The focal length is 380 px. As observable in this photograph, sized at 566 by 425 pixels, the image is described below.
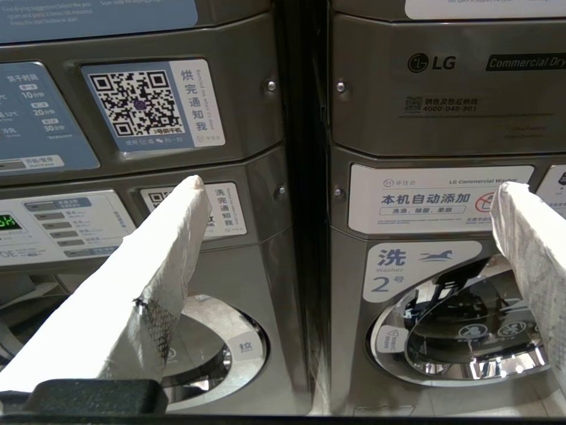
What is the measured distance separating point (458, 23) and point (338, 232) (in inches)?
11.52

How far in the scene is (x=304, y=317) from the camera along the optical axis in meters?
0.749

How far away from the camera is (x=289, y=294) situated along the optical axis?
2.083 ft

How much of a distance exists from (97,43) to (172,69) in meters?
0.055

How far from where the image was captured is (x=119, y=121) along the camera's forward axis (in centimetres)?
35.1

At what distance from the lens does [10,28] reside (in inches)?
11.38

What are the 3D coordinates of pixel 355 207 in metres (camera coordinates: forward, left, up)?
(0.453, -0.087, 0.006)

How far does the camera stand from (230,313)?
2.079 ft

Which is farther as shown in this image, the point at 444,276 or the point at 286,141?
the point at 444,276

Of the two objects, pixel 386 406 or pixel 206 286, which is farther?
pixel 386 406

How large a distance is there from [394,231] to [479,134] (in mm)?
162

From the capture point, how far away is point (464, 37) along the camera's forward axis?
288mm

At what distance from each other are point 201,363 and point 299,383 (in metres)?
0.293

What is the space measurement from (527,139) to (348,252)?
26.2 centimetres

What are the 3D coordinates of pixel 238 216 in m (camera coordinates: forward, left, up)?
(0.458, 0.053, -0.005)

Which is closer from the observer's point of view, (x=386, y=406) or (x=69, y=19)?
(x=69, y=19)

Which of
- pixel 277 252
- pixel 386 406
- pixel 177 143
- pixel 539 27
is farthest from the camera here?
pixel 386 406

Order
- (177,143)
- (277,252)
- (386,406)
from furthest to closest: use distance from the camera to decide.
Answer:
1. (386,406)
2. (277,252)
3. (177,143)

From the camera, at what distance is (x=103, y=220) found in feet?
1.438

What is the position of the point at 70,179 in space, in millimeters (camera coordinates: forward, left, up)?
(394, 211, 33)

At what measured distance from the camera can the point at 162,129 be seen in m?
0.359

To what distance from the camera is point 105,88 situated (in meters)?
0.326

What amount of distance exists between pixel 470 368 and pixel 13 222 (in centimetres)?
85.9
